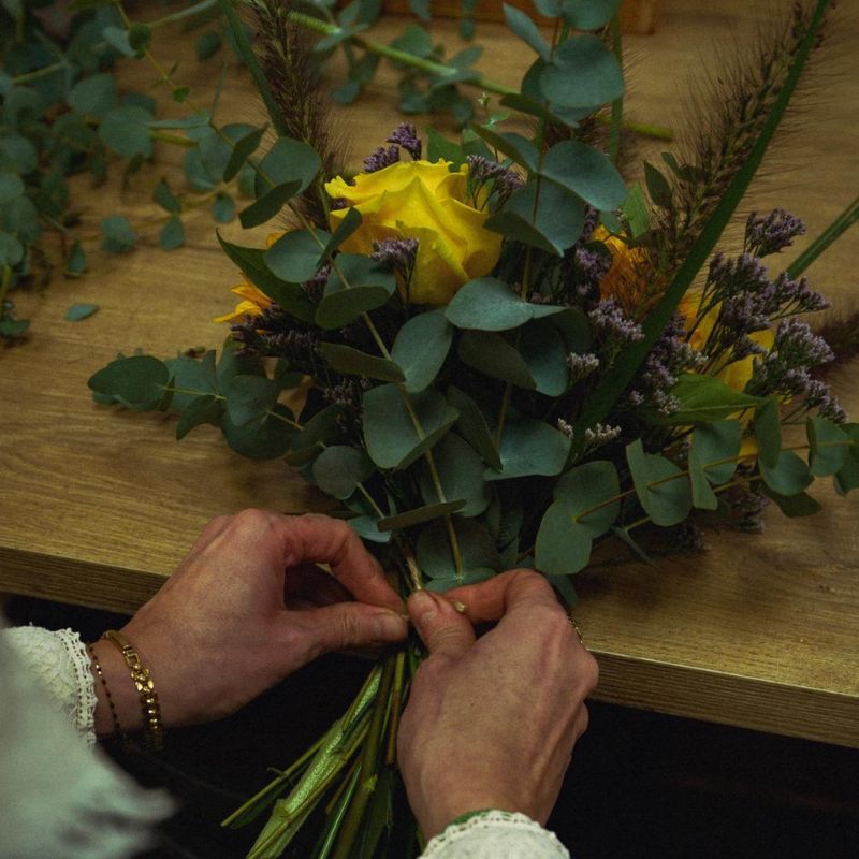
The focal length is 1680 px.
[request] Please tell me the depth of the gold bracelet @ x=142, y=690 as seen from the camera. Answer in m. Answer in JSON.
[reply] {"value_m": 0.836}
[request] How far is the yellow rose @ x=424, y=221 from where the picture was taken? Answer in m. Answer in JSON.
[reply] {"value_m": 0.806}
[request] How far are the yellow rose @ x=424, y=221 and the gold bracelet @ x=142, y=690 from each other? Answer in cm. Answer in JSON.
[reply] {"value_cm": 27.1}
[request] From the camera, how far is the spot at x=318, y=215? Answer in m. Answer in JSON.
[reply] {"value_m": 0.854}
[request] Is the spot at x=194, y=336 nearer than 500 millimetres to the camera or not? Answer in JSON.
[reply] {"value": false}
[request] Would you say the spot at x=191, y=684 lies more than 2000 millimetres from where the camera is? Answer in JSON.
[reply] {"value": false}
